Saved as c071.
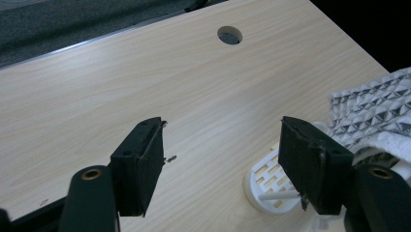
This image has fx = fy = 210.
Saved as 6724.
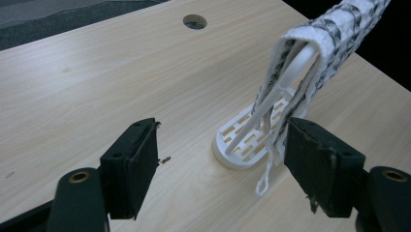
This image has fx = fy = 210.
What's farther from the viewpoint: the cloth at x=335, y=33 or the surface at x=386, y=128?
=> surface at x=386, y=128
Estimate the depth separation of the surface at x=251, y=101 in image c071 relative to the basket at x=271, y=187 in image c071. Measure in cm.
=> 6.8
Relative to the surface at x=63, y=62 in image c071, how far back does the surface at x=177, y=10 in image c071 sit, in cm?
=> 107.9
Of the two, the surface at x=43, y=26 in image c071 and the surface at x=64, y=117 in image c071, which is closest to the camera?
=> surface at x=64, y=117 in image c071
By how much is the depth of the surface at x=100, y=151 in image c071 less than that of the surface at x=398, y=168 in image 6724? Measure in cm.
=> 4.9
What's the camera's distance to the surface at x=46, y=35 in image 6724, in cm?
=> 122.8
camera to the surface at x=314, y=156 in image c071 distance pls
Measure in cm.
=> 7.3
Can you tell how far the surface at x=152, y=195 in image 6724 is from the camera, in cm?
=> 24.6
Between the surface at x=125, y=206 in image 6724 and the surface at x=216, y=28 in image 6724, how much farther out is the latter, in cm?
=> 35.8
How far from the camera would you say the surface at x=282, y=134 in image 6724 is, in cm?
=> 19.3
